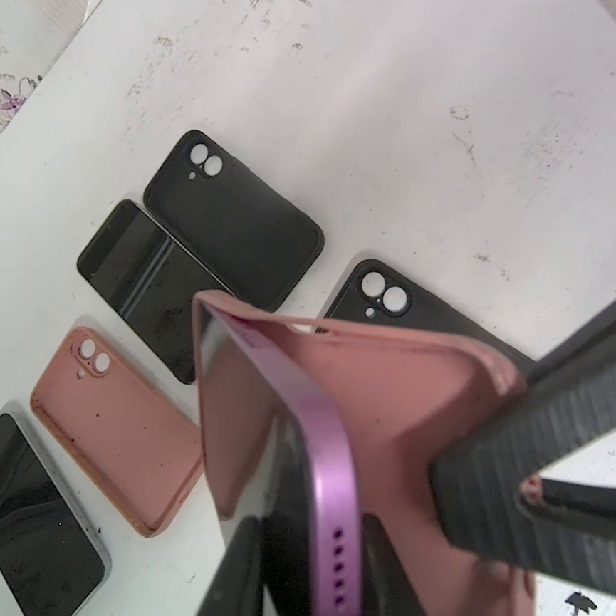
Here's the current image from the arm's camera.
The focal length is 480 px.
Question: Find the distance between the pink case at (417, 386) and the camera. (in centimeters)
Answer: 9.6 centimeters.

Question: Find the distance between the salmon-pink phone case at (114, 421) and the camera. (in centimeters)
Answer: 36.1 centimeters.

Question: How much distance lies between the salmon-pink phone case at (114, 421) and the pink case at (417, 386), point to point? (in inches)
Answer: 12.8 inches.

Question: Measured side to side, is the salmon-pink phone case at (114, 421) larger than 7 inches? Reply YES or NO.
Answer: NO.

